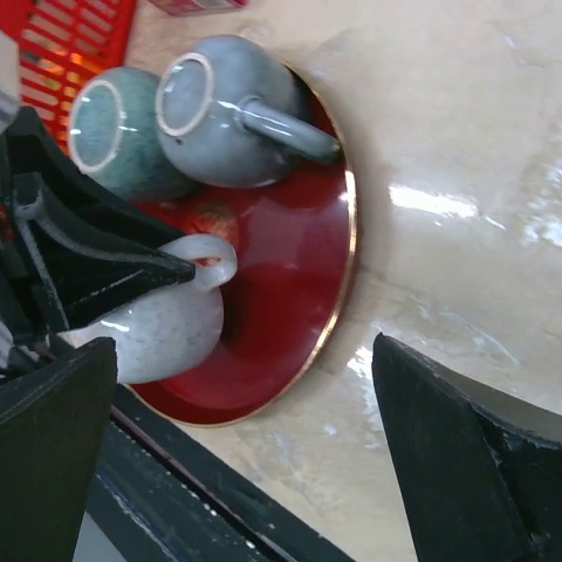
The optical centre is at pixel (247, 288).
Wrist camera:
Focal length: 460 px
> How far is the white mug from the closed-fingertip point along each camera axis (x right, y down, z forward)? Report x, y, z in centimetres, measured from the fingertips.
-4.8, 1.0, 13.2
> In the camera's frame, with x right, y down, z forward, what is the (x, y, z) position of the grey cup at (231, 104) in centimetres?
-0.9, -10.8, 27.0
